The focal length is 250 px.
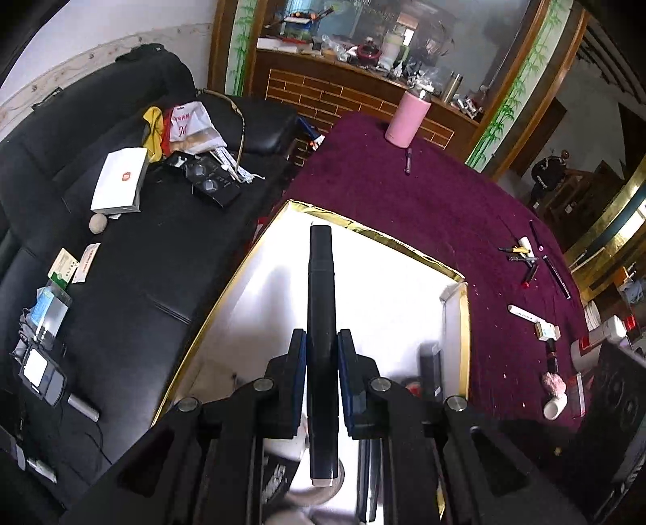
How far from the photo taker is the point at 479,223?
44.7cm

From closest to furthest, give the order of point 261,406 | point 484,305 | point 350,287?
point 261,406 → point 350,287 → point 484,305

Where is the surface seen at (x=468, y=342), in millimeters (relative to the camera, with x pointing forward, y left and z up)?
(211, -148, -71)

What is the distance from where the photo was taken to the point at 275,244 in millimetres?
256

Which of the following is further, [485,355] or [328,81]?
[328,81]

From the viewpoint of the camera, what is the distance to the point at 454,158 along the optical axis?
0.623 m

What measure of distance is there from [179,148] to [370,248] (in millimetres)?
922

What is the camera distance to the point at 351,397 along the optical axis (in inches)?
2.88

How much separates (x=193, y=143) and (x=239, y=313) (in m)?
0.908

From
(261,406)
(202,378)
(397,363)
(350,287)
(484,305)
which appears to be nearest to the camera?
(261,406)

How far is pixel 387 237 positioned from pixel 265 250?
13.0 centimetres

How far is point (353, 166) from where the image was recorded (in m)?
0.410

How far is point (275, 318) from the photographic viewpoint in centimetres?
21.9

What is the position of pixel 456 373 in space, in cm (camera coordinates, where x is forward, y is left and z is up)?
(20.4, -13.3, -10.1)

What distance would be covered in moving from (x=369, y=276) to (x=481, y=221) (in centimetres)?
36.5

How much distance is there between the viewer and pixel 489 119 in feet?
2.829

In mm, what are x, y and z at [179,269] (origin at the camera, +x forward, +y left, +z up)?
(578, 378, 6)

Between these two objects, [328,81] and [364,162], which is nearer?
[364,162]

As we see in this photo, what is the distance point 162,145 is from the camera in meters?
0.734

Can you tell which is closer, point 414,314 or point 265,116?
point 414,314

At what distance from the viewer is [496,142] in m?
1.038

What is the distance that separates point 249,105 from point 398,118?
2.692 feet

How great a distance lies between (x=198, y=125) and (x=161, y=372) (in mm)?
872
